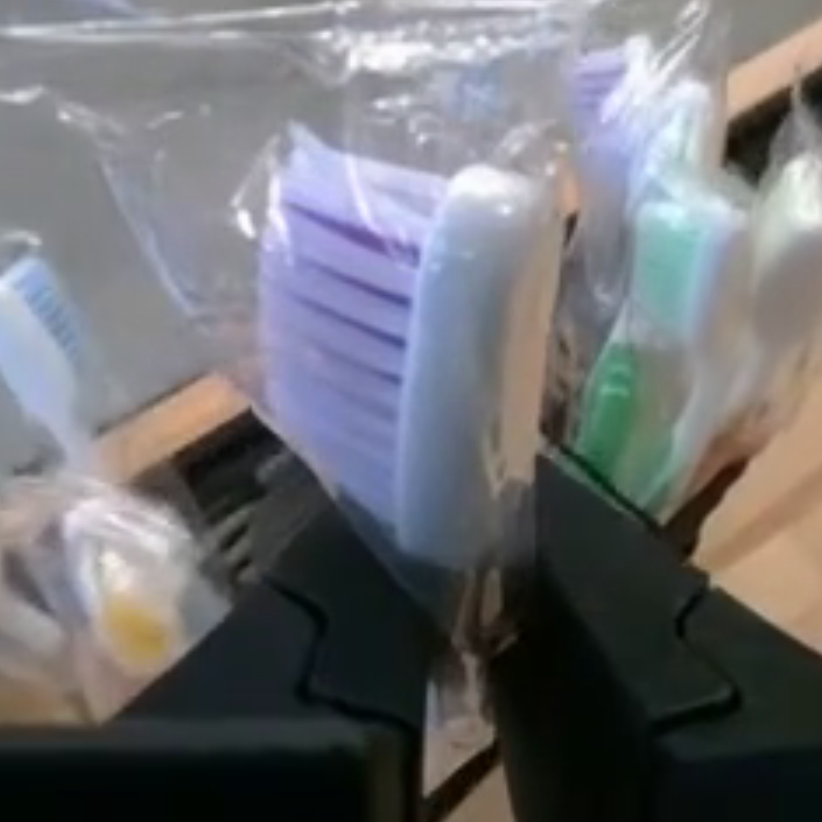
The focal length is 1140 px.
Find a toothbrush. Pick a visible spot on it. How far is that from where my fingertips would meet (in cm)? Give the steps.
Where the fingertips would meet: pixel (448, 509), depth ~ 11.0 cm
Toothbrush: pixel (22, 302), depth ~ 20.3 cm
Ahead = object depth - fingertip depth = 20.3 - 11.0 = 9.3 cm
Right of the fingertips ~ -6.7 cm
Down from the fingertips ~ -2.1 cm
Straight-line distance = sqrt(ahead**2 + right**2 + down**2) = sqrt(9.3**2 + (-6.7)**2 + (-2.1)**2) = 11.7 cm
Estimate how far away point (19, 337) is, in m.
0.20
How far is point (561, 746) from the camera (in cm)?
7.3
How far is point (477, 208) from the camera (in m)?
0.08
